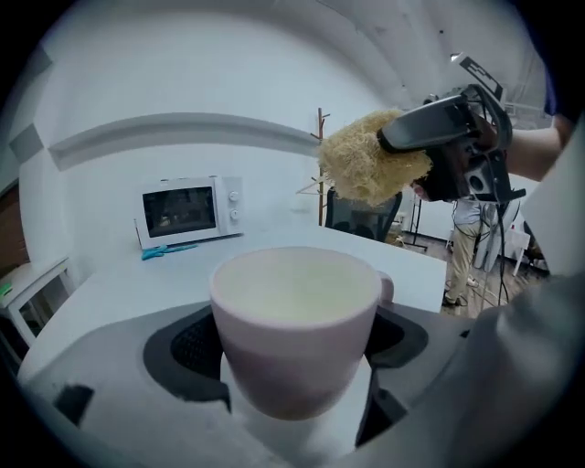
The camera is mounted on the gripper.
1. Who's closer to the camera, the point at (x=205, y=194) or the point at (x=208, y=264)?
The point at (x=208, y=264).
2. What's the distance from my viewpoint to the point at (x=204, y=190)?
45.0 cm.
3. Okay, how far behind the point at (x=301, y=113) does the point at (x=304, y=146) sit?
24.1 cm.
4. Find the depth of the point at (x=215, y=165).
83.3 cm.
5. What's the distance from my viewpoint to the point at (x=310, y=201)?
136.7 cm.
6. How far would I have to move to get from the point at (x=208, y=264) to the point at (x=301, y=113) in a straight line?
128.5 cm.
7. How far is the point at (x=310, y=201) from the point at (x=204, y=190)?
105.9 cm.
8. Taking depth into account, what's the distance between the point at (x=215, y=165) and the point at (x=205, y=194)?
54.1 cm.
